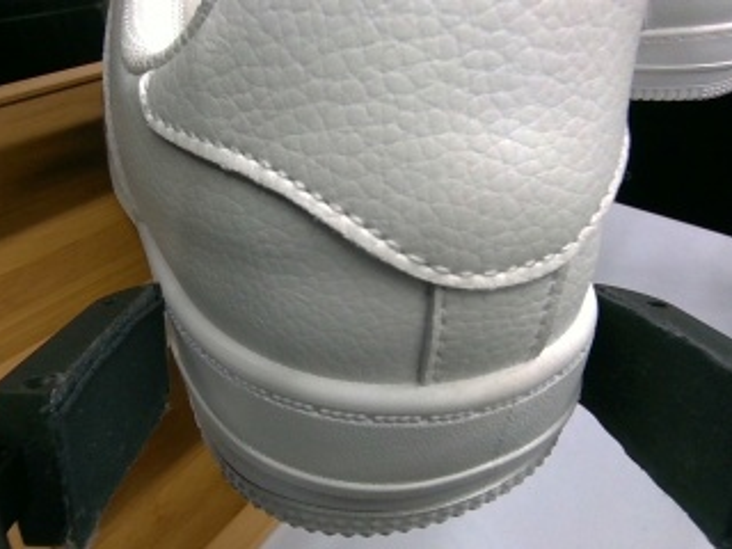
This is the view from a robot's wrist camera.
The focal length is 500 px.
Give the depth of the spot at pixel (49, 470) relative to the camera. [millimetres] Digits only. 60
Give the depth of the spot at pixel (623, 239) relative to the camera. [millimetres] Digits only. 536
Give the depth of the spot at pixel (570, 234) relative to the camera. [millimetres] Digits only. 66
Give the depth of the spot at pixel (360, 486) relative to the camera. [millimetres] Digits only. 76
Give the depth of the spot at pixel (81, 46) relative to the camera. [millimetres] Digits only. 1867
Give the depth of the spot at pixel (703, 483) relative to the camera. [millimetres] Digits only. 74
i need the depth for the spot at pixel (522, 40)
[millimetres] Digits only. 55
